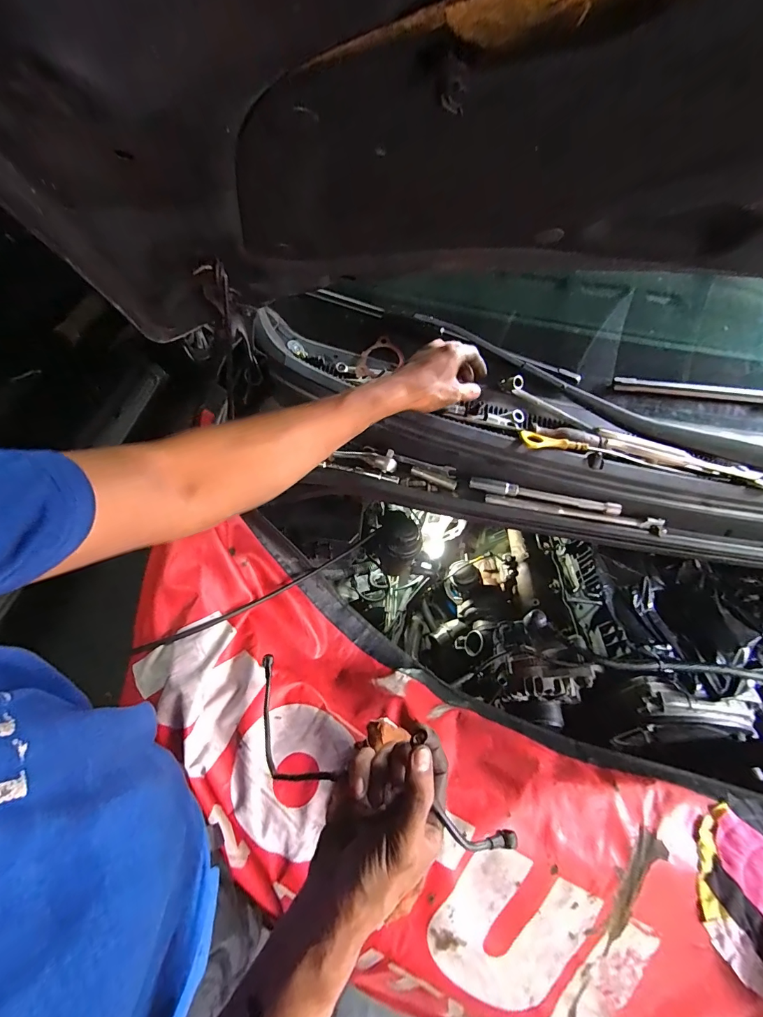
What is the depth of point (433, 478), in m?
0.544
